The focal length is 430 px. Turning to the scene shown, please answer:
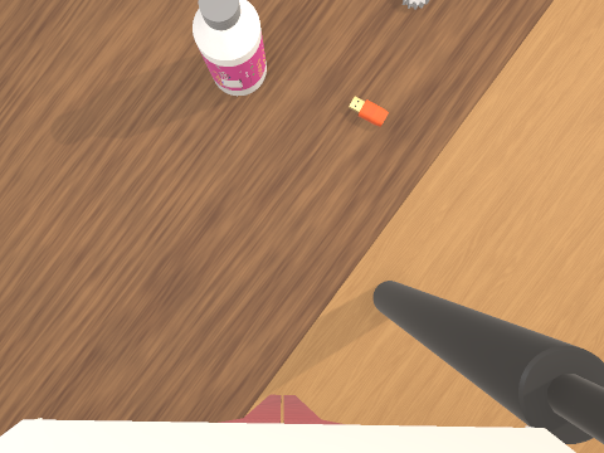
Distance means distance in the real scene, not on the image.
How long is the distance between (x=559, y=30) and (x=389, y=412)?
110.3 centimetres

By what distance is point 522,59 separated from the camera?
46.61 inches

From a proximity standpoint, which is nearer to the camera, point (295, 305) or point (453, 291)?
point (295, 305)

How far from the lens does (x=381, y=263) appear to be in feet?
3.782

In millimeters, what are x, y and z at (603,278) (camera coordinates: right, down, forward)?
(778, 135, 1163)

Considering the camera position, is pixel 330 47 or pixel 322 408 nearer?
pixel 330 47

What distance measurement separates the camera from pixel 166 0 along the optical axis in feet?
1.444

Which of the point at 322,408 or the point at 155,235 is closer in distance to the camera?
the point at 155,235

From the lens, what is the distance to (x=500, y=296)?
45.49 inches

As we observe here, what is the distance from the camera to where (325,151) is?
0.437 metres

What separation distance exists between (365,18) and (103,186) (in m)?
0.317

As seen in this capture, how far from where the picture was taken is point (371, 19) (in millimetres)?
443

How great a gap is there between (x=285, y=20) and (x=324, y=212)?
200 millimetres

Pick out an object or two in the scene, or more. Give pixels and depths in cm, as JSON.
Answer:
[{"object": "bottle", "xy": [230, 44], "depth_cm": 34.2}, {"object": "plug", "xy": [369, 111], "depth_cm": 42.9}]

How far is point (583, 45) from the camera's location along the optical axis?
1189mm

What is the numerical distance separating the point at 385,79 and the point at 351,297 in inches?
30.82

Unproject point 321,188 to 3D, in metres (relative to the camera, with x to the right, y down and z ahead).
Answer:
(0.019, -0.038, 0.435)

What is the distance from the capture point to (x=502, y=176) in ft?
3.836
